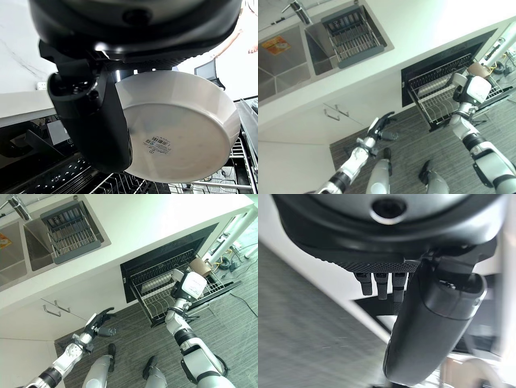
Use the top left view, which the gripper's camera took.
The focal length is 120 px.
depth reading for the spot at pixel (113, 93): 6 centimeters
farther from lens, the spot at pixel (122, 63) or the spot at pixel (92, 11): the spot at pixel (122, 63)
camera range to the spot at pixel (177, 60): 7 centimeters
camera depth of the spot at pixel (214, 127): 9 centimeters
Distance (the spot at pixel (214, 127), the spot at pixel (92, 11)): 11 centimeters
